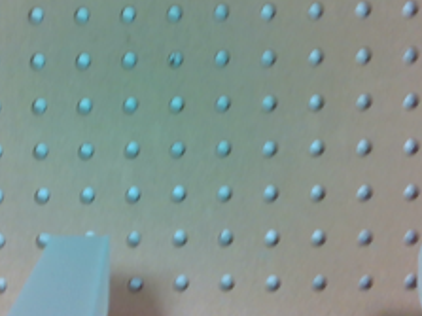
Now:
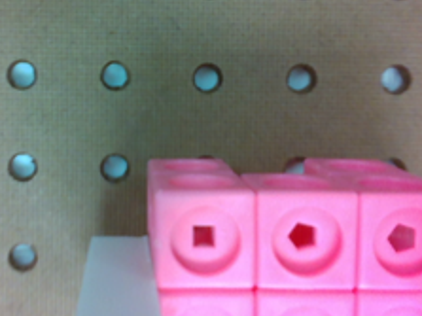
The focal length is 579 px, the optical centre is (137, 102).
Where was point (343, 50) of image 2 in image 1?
[153, 273]
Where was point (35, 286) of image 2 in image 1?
out of view
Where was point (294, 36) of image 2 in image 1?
[129, 267]
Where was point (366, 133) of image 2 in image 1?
[167, 312]
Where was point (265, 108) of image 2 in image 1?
[117, 302]
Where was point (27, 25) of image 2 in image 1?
[0, 265]
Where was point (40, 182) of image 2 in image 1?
out of view
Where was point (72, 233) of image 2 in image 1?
out of view
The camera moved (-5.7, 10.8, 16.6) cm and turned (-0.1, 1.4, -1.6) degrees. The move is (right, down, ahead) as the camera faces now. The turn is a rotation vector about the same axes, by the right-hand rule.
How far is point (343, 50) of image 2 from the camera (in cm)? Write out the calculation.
Same point in image 1: (153, 273)
Lens distortion: small
Corrected for the turn = (153, 273) rotated by (0.1, -1.4, 1.6) degrees = (134, 272)
Shift in y = 272 - 50 = 222 px
Pixels from centre = 272 - 102 = 170 px
Depth = (focal length · move down - pixels from centre · move ahead) / shift = (579 · 10.8 - 170 · 16.6) / 222 = (6253.2 - 2822) / 222 = 3431.2 / 222 = 15.5 cm
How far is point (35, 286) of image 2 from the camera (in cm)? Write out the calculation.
Same point in image 1: out of view, so can't triangulate
Estimated depth ≈ 16.2 cm
